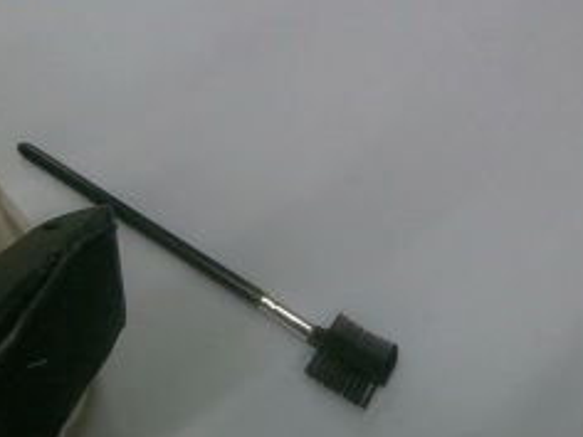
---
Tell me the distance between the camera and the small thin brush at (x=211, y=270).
0.193 m
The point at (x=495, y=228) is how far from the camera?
0.207 m
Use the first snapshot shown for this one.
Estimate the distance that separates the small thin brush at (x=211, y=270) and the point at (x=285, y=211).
0.036 m
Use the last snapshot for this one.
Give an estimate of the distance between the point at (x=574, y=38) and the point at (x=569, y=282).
0.135 m
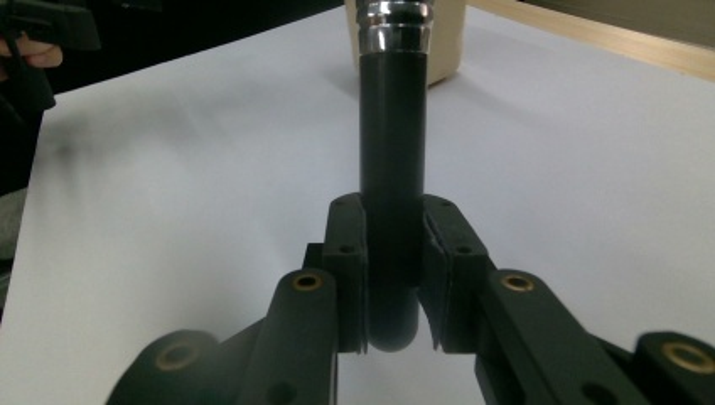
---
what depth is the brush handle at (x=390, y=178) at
0.077 m
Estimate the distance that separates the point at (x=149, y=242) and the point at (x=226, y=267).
0.066 m
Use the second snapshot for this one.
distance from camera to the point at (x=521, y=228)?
0.207 m
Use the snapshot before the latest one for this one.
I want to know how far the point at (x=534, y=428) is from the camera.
0.175 m
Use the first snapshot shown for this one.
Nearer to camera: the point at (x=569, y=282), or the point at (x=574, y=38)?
The point at (x=569, y=282)
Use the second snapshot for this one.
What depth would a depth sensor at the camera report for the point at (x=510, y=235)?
0.205 m
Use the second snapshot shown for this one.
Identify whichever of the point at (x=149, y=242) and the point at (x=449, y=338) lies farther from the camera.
The point at (x=149, y=242)
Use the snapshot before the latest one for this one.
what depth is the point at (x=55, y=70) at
0.232 m
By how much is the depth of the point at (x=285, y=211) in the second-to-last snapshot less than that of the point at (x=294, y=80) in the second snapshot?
0.169 m
